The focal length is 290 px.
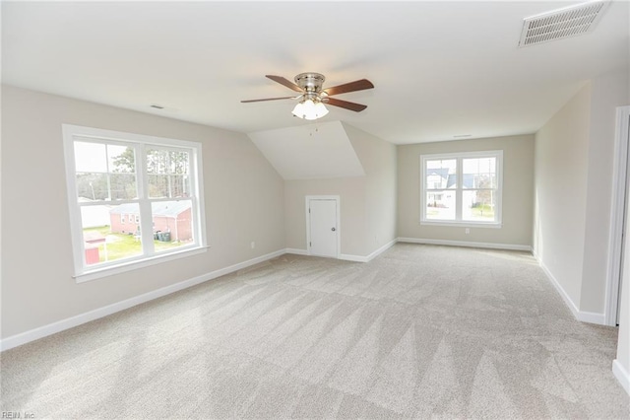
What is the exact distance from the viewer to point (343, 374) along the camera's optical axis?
230 centimetres

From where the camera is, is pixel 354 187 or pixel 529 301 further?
pixel 354 187

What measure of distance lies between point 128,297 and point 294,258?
303 centimetres

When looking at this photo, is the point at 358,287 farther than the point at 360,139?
No

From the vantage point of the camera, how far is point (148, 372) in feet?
7.82

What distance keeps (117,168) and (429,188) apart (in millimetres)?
6483

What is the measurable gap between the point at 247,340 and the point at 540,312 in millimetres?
3317

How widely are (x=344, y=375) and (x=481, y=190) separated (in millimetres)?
5970

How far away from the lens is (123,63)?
2312mm

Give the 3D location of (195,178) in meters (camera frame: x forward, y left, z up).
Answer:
(4.54, 1.89, 0.49)

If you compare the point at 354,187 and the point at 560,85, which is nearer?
the point at 560,85

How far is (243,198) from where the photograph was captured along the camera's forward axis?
5.36 meters

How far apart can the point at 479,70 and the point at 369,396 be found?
285 centimetres

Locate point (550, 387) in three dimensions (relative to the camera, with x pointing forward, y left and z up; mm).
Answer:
(2092, -1719, -1295)

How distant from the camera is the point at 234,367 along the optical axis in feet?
7.97

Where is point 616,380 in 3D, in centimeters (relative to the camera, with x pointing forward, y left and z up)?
(215, -226, -127)

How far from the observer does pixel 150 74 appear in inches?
100.0

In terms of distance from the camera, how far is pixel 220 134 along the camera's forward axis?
484cm

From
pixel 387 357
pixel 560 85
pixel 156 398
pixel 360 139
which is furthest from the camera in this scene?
pixel 360 139

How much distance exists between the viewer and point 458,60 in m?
2.36

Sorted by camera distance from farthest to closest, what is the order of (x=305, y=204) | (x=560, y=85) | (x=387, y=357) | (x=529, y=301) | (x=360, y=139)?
(x=305, y=204) > (x=360, y=139) > (x=529, y=301) > (x=560, y=85) > (x=387, y=357)

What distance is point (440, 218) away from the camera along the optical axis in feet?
23.5

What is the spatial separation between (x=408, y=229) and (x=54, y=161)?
6901 millimetres
